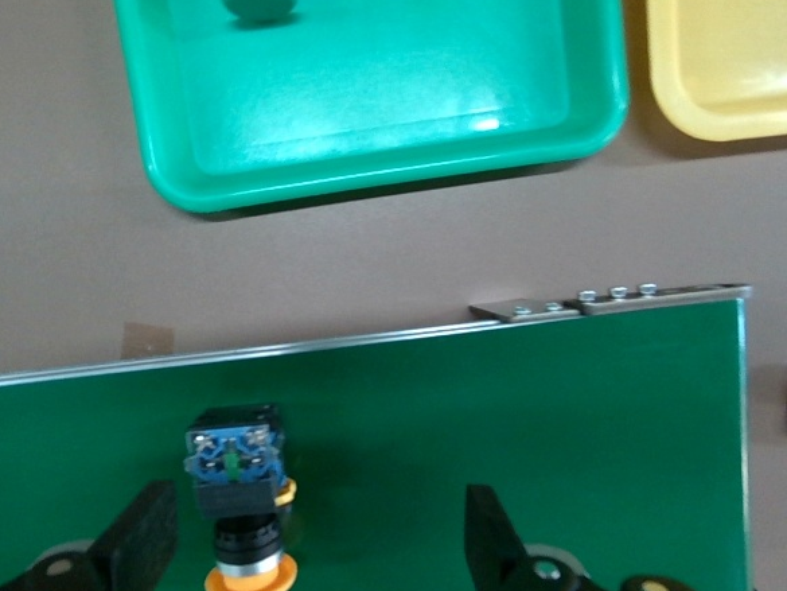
### Could you tell me how far to the left or right the green tray near (385, 85) is from the fingers? In cm, please.
right: 2.6

### Measured only along the gripper's pointing direction, how far away from the fingertips is the green tray near (385, 85)? In cm, please. Just the number.
14.2

### As seen by the hand camera, should the hand move up or down to line up on the green tray near (385, 85)?
up

